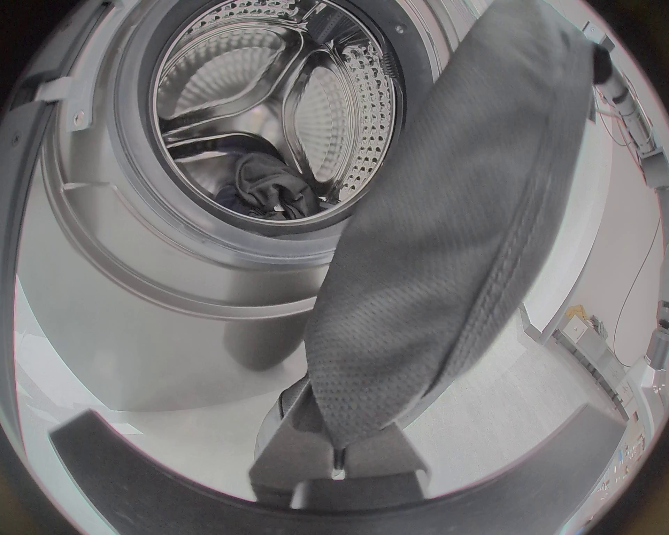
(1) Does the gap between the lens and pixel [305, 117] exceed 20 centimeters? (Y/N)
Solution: Y.
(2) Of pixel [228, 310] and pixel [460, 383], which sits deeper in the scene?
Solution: Pixel [460, 383].
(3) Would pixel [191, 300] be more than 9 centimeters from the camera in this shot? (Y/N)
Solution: Y.
